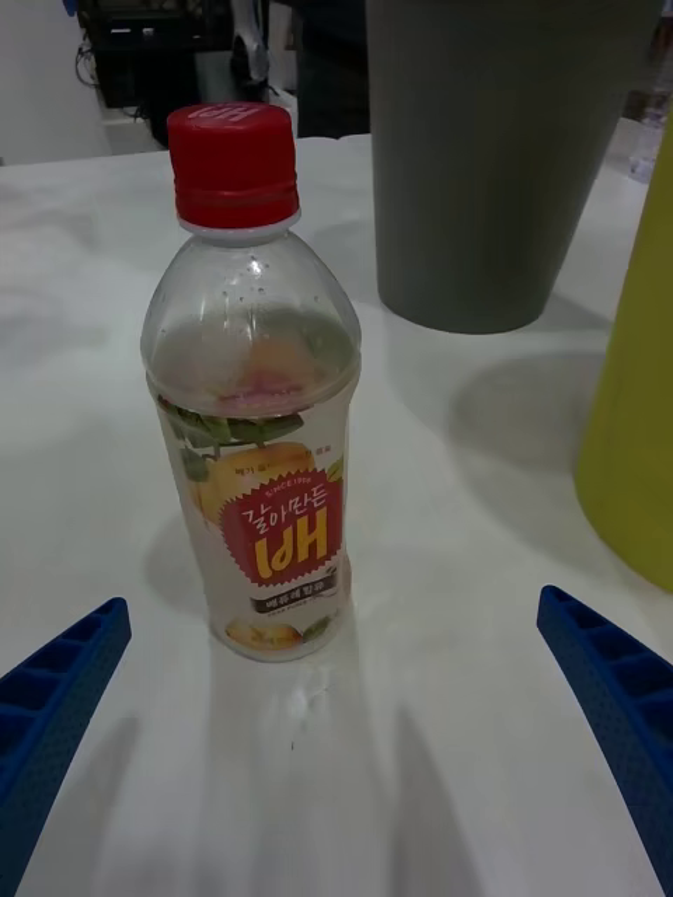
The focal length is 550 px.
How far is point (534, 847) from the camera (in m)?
0.195
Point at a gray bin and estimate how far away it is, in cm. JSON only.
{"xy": [491, 156], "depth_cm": 35.8}
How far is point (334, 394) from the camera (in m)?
0.161
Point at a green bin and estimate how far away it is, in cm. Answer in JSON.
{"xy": [640, 450], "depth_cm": 25.6}
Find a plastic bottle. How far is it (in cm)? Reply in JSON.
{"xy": [260, 405], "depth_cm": 15.1}
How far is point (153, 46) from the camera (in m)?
2.091
